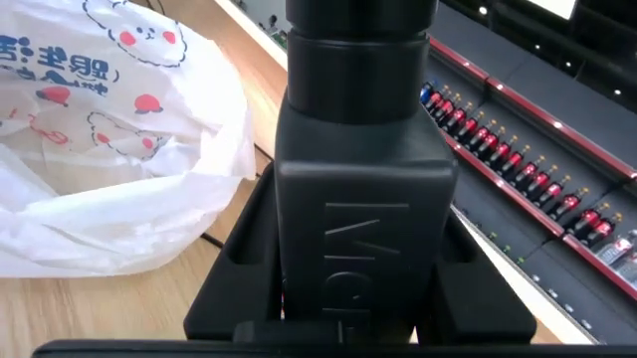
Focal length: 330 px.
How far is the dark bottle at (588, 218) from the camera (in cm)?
165.8
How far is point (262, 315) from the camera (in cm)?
6.7
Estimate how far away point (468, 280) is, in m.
0.076
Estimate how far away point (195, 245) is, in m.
0.296
